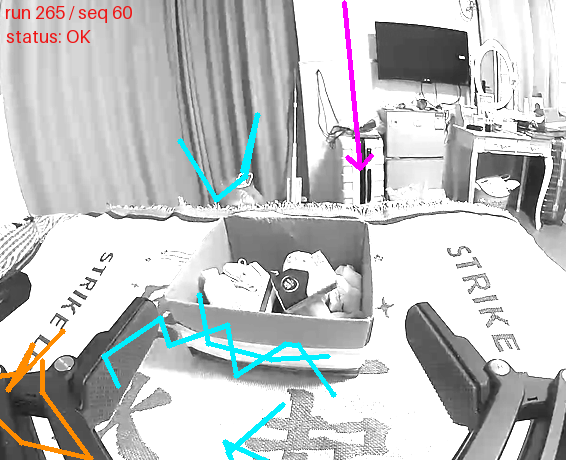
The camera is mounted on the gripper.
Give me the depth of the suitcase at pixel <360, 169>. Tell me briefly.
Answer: Close to 1.73 meters.
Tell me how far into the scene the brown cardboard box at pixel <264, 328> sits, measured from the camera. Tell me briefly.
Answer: 0.28 meters.
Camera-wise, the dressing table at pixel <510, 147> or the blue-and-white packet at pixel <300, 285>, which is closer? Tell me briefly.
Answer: The blue-and-white packet, by the look of it.
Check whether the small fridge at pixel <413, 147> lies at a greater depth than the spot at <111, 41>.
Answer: Yes.
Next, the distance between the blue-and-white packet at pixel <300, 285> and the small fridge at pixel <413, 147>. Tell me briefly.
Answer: About 1.63 meters, straight-line.
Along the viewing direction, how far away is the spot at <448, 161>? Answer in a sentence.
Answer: It's roughly 1.84 meters from the lens.
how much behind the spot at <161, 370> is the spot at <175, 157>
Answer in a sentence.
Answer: Depth difference is 1.67 meters.
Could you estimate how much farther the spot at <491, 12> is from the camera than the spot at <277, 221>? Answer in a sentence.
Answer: That's about 0.91 meters.
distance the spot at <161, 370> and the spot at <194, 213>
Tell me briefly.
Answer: Around 0.43 meters, point to point.
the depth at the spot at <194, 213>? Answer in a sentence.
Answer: I'd estimate 0.70 meters.
